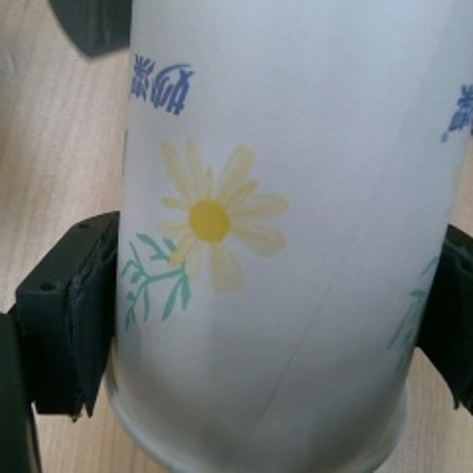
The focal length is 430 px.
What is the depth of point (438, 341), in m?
0.07
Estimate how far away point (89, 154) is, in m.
0.16
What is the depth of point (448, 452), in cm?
15.4
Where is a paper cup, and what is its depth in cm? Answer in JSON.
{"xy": [302, 101], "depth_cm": 4.5}
